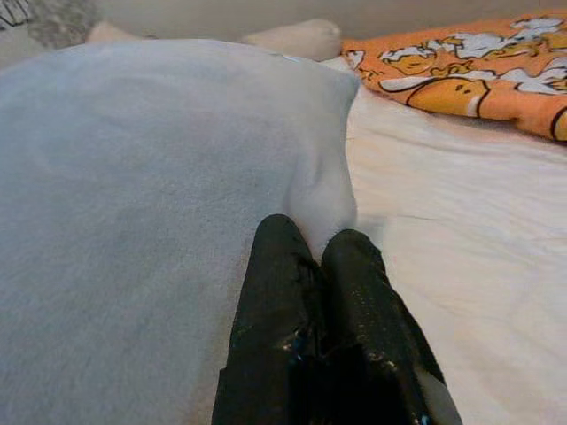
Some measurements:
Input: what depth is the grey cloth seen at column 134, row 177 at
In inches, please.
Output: It's 4.5 in away.
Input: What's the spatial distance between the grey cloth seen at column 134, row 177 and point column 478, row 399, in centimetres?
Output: Close to 27.0 cm.
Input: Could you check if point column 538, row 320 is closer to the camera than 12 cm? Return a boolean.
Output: false
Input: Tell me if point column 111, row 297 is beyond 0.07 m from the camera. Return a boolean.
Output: true
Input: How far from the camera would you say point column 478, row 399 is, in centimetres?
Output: Point column 478, row 399 sits about 25.2 cm away.
